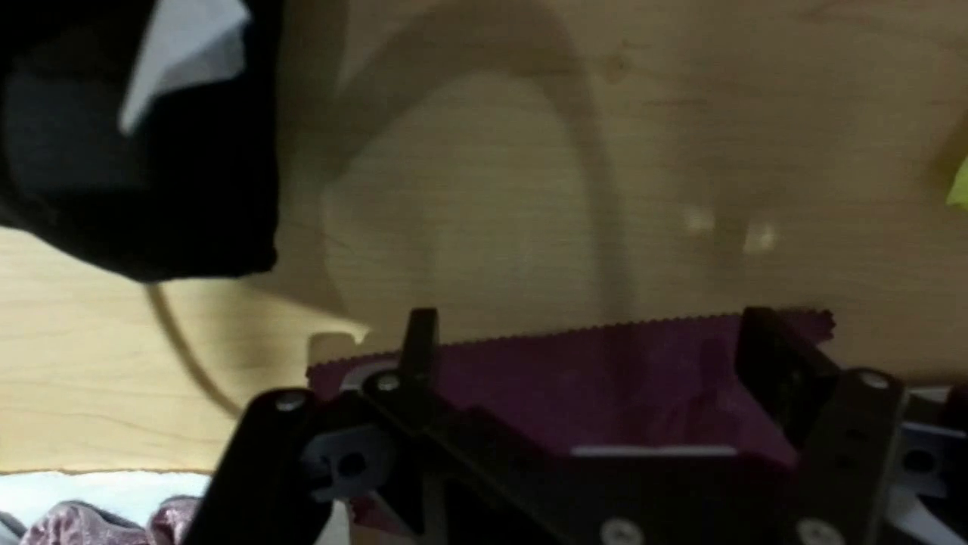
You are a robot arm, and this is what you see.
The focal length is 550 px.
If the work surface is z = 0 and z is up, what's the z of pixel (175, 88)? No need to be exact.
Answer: It's 4 cm up.
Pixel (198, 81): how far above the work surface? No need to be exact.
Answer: Its height is 4 cm.
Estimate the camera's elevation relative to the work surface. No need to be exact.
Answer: The camera is at 15 cm.
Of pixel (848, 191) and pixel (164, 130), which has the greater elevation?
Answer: Pixel (164, 130) is higher.
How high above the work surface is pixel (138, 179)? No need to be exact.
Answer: Its height is 5 cm.
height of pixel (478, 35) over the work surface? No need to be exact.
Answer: It's 0 cm up.
